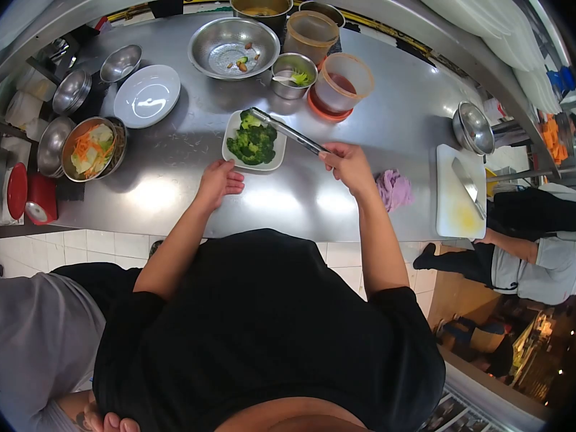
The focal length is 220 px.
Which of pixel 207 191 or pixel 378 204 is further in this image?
pixel 207 191

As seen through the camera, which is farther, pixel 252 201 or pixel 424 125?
pixel 424 125

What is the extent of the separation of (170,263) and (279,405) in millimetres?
310

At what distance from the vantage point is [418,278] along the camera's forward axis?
1.793m

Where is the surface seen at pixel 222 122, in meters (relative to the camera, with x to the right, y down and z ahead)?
(-0.172, -0.252, 0.536)

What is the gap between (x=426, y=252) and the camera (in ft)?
5.779

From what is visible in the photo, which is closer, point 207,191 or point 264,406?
point 264,406

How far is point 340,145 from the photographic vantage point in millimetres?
404

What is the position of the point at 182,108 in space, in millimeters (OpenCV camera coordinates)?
(-287, -298, 509)

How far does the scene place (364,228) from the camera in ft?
1.359

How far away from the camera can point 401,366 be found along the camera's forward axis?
162mm

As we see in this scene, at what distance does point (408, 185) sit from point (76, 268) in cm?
157.5

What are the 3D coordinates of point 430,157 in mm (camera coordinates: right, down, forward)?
(532, -216, 680)

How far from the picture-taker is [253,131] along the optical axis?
506 mm

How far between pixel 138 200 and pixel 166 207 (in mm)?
87

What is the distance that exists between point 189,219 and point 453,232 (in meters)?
0.908

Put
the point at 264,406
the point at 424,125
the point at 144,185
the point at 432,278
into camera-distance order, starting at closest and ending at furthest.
the point at 264,406, the point at 144,185, the point at 424,125, the point at 432,278

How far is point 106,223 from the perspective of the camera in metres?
0.468

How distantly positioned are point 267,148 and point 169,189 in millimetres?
271

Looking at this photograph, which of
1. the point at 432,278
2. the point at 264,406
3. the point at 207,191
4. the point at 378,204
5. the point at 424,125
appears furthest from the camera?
the point at 432,278

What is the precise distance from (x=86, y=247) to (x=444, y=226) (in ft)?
7.669

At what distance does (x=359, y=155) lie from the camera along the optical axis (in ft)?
1.245

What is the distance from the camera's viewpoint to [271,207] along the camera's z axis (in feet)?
1.887
